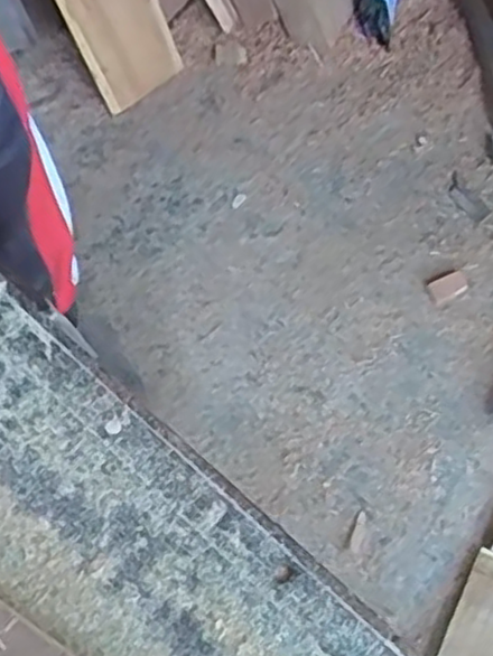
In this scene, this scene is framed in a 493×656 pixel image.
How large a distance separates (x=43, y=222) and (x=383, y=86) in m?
0.642

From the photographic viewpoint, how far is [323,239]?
3.545ft

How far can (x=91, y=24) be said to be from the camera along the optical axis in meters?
1.080

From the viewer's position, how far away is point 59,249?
2.651ft

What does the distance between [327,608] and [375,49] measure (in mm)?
1016

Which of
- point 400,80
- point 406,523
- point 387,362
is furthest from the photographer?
point 400,80

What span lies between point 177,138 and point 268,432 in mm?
467

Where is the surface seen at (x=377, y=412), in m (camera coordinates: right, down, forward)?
(0.159, 0.103, 0.945)

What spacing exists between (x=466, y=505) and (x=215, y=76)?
73.2cm

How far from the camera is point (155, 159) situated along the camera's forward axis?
3.728 feet

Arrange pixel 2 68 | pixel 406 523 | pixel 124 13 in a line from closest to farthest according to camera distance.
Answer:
pixel 2 68
pixel 406 523
pixel 124 13

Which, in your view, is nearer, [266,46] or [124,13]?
[124,13]

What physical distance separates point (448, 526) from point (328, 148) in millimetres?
569

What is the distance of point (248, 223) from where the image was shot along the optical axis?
108.1 cm

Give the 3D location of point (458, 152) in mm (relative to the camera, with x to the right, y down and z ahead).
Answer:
(305, -249, 1150)

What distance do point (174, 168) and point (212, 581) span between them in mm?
819

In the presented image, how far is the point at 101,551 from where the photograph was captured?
1.332 feet

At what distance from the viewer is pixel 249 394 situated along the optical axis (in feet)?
3.139

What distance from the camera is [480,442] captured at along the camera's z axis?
92.0 cm

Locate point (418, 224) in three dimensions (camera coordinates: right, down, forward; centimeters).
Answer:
(23.6, -14.0, 108.9)

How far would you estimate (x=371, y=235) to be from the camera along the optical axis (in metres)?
1.082

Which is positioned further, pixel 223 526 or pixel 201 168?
pixel 201 168

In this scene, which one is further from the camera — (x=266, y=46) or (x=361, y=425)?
(x=266, y=46)
